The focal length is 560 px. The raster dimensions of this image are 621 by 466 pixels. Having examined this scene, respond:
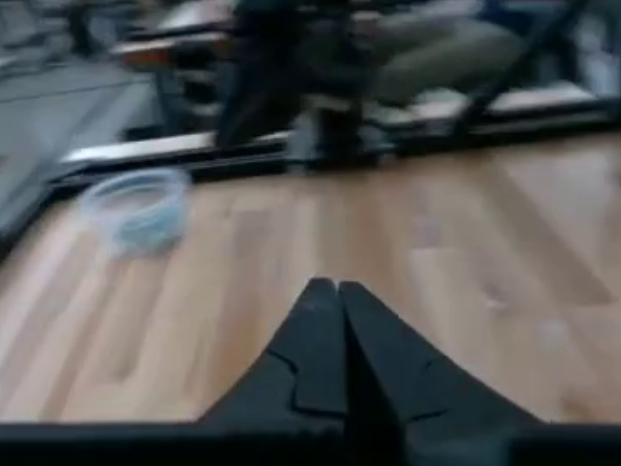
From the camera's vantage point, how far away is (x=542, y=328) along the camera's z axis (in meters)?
0.399

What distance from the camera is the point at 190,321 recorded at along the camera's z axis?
455 mm

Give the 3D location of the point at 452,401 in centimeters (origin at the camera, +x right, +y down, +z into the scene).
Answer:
(1.6, 1.9, 6.3)

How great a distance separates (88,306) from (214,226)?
15.4 centimetres

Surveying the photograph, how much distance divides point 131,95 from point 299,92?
3813 millimetres

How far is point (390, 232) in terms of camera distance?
0.533 meters

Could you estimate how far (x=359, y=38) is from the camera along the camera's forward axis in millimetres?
497

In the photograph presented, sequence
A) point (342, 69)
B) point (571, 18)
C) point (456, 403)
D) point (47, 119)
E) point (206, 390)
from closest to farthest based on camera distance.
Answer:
point (456, 403) < point (206, 390) < point (342, 69) < point (571, 18) < point (47, 119)

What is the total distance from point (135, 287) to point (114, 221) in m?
0.071

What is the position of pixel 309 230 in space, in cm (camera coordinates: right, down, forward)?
(-0.2, -0.3, 55.5)

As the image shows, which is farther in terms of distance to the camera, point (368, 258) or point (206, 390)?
point (368, 258)

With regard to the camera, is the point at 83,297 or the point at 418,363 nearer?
the point at 418,363

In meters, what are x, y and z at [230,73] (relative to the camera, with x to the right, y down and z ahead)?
(-0.069, -0.136, 0.469)

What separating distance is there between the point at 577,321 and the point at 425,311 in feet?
0.345

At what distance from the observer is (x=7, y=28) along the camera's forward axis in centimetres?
417.8

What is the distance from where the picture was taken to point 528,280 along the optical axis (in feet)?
1.465

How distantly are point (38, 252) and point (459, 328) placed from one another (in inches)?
17.10

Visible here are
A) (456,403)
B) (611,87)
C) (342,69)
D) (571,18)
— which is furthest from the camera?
(611,87)

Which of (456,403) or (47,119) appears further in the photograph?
(47,119)

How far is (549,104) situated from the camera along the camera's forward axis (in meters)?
0.700

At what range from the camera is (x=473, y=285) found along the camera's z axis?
0.451 m

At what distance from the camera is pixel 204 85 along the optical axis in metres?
0.514

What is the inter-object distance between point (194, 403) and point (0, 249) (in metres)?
0.328
